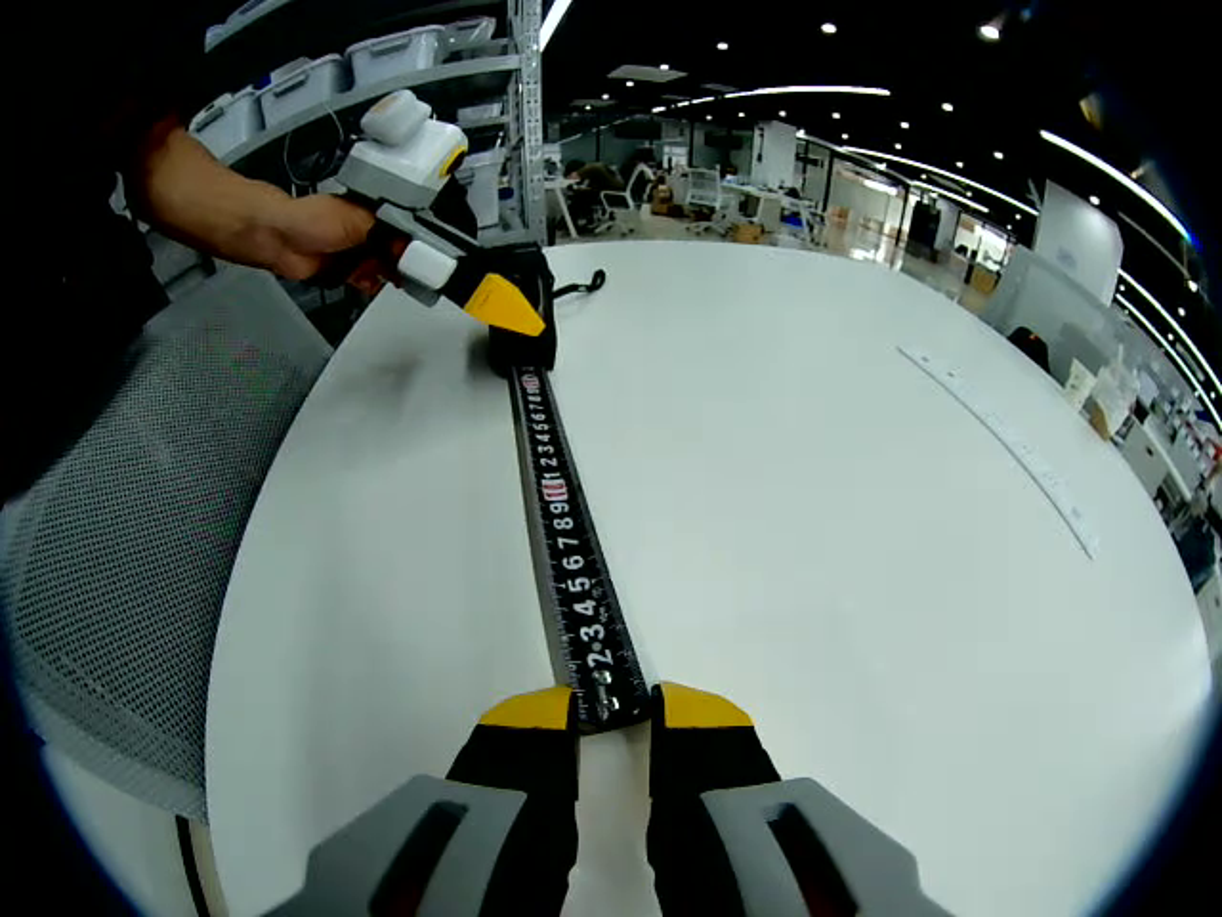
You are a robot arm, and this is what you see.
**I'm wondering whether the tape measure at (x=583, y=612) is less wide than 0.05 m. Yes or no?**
Yes

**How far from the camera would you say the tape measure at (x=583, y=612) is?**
That's 5.2 in.

